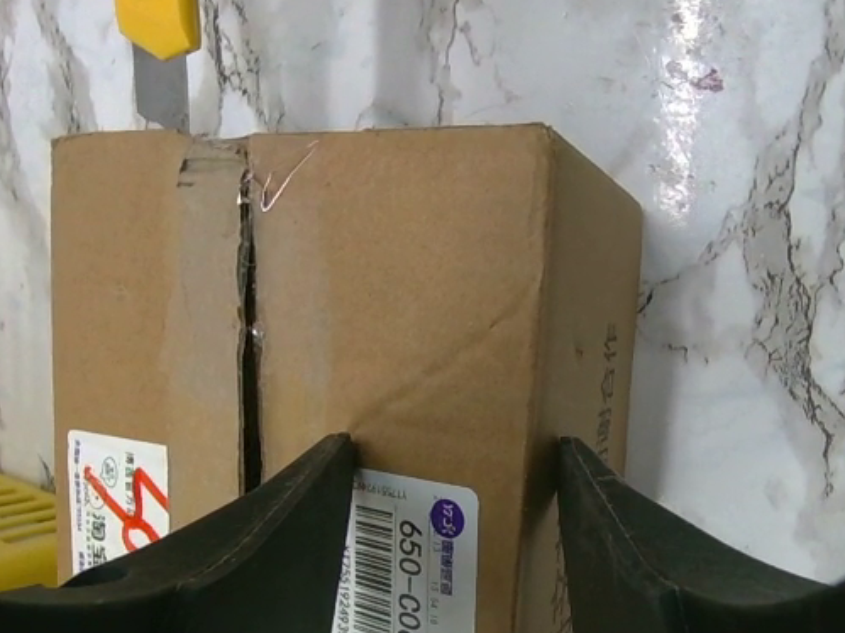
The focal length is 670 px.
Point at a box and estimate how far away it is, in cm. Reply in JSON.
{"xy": [419, 291], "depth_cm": 13.5}
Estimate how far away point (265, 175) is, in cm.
14.8
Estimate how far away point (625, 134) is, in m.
0.208
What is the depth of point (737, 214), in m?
0.197
